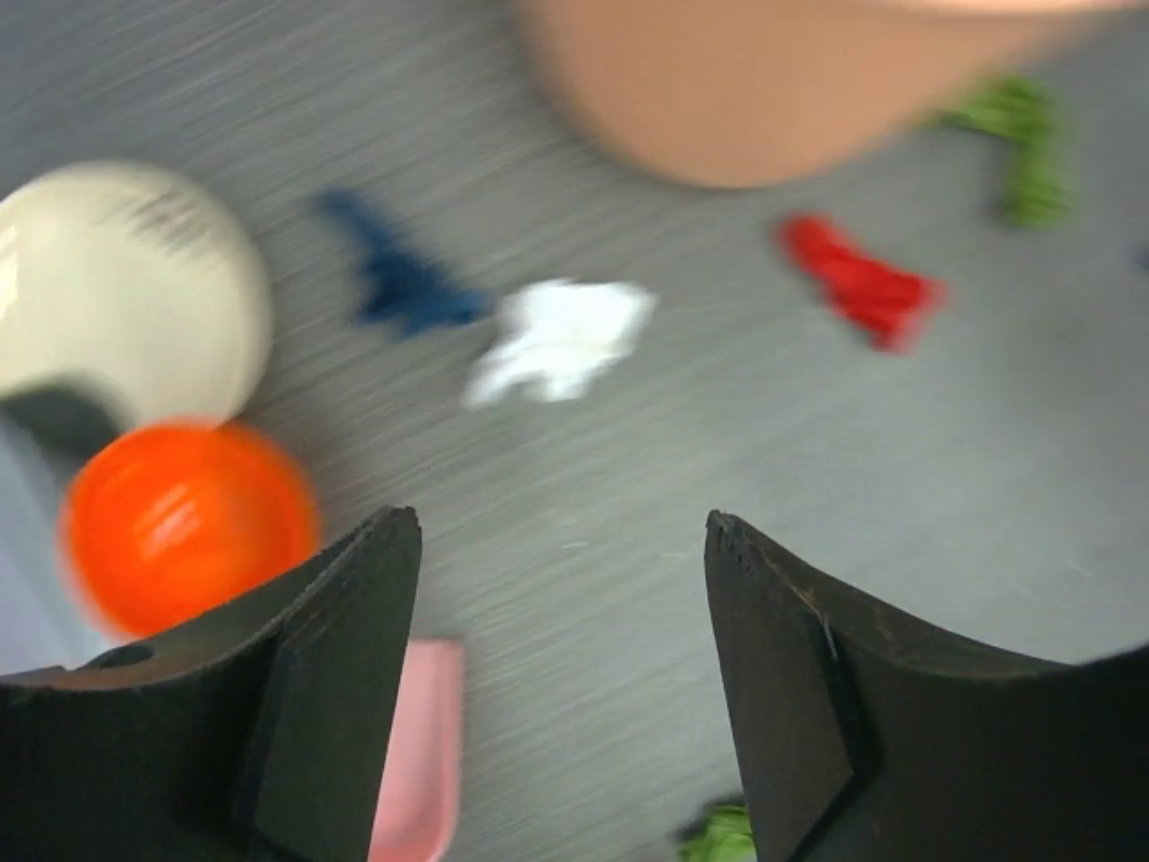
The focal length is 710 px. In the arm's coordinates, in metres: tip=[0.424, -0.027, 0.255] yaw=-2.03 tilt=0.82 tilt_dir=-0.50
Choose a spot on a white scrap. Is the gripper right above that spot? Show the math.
White scrap: at (568, 331)
Going straight down, the gripper lands at: (548, 445)
Offset right in the image ≈ 0.010 m
Offset up in the image ≈ 0.061 m
Image right, in the arm's axes = (cos(yaw), sin(yaw)) = (cos(-2.03), sin(-2.03)) = (-0.443, -0.896)
Image up, in the arm's axes = (-sin(yaw), cos(yaw)) = (0.896, -0.443)
Move = offset right × image right + offset up × image up = 0.010 × (-0.443, -0.896) + 0.061 × (0.896, -0.443) = (0.050, -0.036) m
Goal = tip + move = (0.424, -0.027) + (0.050, -0.036) = (0.474, -0.063) m
Distance to move = √(0.050² + (-0.036)²) = 0.062 m
Lined up (within 0.02 m)? 0.062 ≥ 0.02, so no
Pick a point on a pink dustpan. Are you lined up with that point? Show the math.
Pink dustpan: at (417, 812)
Going straight down, the gripper lands at: (548, 445)
Offset right in the image ≈ -0.075 m
Offset up in the image ≈ -0.205 m
Image right, in the arm's axes = (cos(yaw), sin(yaw)) = (cos(-2.03), sin(-2.03)) = (-0.443, -0.896)
Image up, in the arm's axes = (-sin(yaw), cos(yaw)) = (0.896, -0.443)
Move = offset right × image right + offset up × image up = -0.075 × (-0.443, -0.896) + (-0.205) × (0.896, -0.443) = (-0.150, 0.158) m
Goal = tip + move = (0.424, -0.027) + (-0.150, 0.158) = (0.274, 0.131) m
Distance to move = √((-0.150)² + 0.158²) = 0.218 m
Lined up (within 0.02 m)? 0.218 ≥ 0.02, so no
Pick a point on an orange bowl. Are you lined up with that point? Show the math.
Orange bowl: at (185, 516)
Going straight down, the gripper lands at: (548, 445)
Offset right in the image ≈ -0.172 m
Offset up in the image ≈ -0.029 m
Image right, in the arm's axes = (cos(yaw), sin(yaw)) = (cos(-2.03), sin(-2.03)) = (-0.443, -0.896)
Image up, in the arm's axes = (-sin(yaw), cos(yaw)) = (0.896, -0.443)
Move = offset right × image right + offset up × image up = -0.172 × (-0.443, -0.896) + (-0.029) × (0.896, -0.443) = (0.050, 0.167) m
Goal = tip + move = (0.424, -0.027) + (0.050, 0.167) = (0.474, 0.140) m
Distance to move = √(0.050² + 0.167²) = 0.174 m
Lined up (within 0.02 m)? 0.174 ≥ 0.02, so no
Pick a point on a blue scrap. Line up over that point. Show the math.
Blue scrap: at (408, 286)
Going straight down, the gripper lands at: (548, 445)
Offset right in the image ≈ -0.070 m
Offset up in the image ≈ 0.083 m
Image right, in the arm's axes = (cos(yaw), sin(yaw)) = (cos(-2.03), sin(-2.03)) = (-0.443, -0.896)
Image up, in the arm's axes = (-sin(yaw), cos(yaw)) = (0.896, -0.443)
Move = offset right × image right + offset up × image up = -0.070 × (-0.443, -0.896) + 0.083 × (0.896, -0.443) = (0.105, 0.026) m
Goal = tip + move = (0.424, -0.027) + (0.105, 0.026) = (0.529, -0.001) m
Distance to move = √(0.105² + 0.026²) = 0.108 m
Lined up before moving (within 0.02 m)? 0.108 ≥ 0.02, so no
